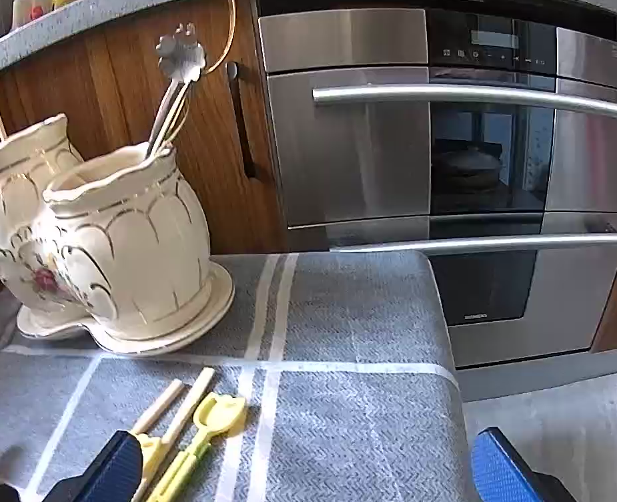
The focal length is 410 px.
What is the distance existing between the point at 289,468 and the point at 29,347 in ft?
0.781

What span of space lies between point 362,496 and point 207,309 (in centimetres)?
14.3

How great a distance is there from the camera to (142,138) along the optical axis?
0.499 m

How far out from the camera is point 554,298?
635mm

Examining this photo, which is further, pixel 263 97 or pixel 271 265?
pixel 263 97

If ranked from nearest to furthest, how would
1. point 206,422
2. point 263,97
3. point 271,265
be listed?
point 206,422 < point 271,265 < point 263,97

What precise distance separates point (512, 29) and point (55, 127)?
1.709ft

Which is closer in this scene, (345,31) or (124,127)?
(345,31)

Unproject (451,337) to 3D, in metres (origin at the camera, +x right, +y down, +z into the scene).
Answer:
(0.251, 0.144, 0.673)

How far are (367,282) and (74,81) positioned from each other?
463mm

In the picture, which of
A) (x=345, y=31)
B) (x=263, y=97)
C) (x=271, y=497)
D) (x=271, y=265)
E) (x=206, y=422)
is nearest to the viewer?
(x=271, y=497)

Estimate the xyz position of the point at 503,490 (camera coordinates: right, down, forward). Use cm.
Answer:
(4.8, 5.6, 7.9)

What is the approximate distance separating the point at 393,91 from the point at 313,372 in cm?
35.1

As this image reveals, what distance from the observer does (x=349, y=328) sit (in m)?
0.244

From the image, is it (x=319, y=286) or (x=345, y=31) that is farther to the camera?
(x=345, y=31)

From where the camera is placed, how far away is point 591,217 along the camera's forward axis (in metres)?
0.558

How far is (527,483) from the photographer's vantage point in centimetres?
7.1

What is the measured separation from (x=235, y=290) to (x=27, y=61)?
469 mm

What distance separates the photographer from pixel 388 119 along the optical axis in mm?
499

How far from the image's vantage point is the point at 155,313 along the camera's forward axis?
0.216m

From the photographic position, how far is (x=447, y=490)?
0.143 meters

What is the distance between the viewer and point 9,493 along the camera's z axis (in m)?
0.110

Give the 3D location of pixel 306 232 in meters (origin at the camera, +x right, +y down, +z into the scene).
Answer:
(-0.003, -0.026, 0.573)
